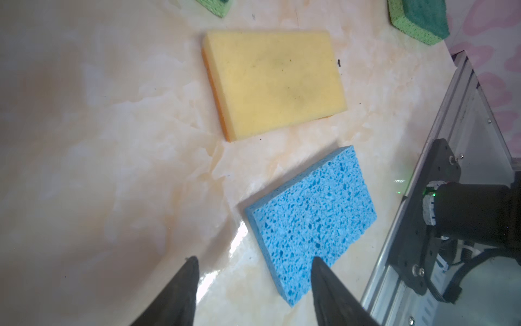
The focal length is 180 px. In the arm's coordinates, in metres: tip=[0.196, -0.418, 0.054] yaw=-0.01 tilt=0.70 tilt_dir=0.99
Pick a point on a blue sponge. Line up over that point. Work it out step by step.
Blue sponge: pixel (310, 223)
Where the gripper would land: (226, 243)
Offset right in the image ≈ 0.066 m
Offset up in the image ≈ 0.011 m
Image right, in the arm's axes = (cos(yaw), sin(yaw)) = (cos(-0.01), sin(-0.01)) = (1.000, -0.010)
Image up, in the arm's axes = (-sin(yaw), cos(yaw)) = (0.010, 1.000)
Move = offset right × image right + offset up × image up = 0.066 × (1.000, -0.010) + 0.011 × (0.010, 1.000) = (0.066, 0.010) m
New position = tip + move = (0.196, -0.418) + (0.066, 0.010) = (0.262, -0.408) m
Length of the move = √(0.066² + 0.010²) = 0.067 m
Lined up before the move (within 0.02 m)? 0.067 ≥ 0.02, so no
